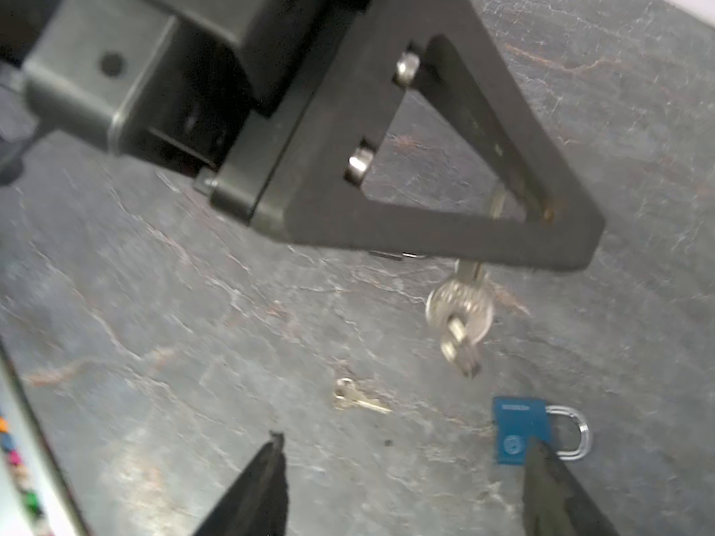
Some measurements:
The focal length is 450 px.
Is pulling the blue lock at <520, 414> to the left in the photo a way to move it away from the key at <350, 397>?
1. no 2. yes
1
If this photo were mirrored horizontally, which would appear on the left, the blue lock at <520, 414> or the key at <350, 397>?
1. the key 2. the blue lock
2
